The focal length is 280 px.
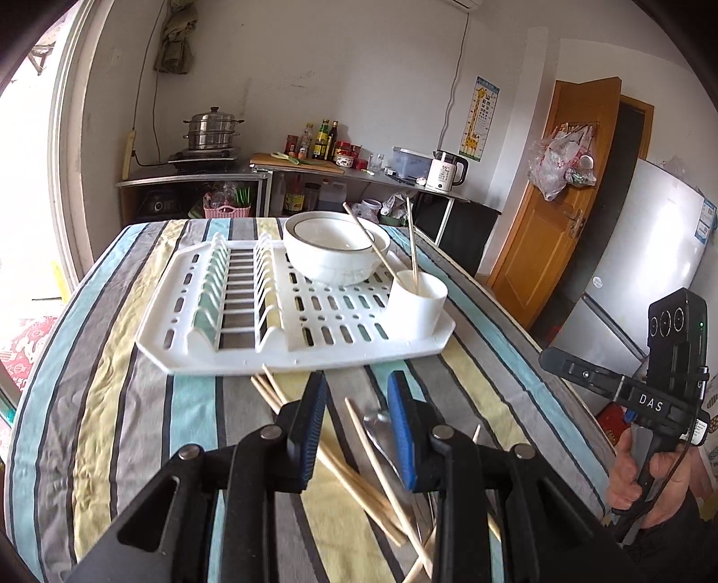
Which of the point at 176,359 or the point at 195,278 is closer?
the point at 176,359

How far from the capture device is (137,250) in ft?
1.262

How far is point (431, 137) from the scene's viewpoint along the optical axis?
1.560 metres

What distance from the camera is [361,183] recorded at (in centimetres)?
164.2

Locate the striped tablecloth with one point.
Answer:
(112, 404)

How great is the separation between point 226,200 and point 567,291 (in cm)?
299.4

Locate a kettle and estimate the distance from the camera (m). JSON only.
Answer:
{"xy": [444, 177], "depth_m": 1.317}

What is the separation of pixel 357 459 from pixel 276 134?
164.6 centimetres

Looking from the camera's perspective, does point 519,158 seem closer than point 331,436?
No

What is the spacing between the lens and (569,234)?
120.2 centimetres

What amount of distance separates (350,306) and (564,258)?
1522 millimetres

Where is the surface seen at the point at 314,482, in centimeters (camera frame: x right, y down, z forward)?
(-3.2, 13.7, 18.4)

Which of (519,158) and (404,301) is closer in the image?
(404,301)

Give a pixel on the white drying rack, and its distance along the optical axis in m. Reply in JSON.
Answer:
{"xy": [234, 314], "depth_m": 0.312}

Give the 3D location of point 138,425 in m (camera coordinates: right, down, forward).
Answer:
(-0.192, 0.105, 0.172)

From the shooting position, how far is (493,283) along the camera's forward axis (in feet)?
7.062

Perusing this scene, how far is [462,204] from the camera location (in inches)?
68.61

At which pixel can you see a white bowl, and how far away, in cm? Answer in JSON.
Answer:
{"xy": [332, 256], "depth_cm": 33.0}

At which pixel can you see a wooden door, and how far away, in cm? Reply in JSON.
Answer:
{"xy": [561, 215], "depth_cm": 128.3}

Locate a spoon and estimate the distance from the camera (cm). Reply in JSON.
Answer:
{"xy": [382, 431], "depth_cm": 23.0}

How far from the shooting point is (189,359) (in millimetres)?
234

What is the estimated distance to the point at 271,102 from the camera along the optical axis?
1.187 meters

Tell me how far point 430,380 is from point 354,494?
0.523ft
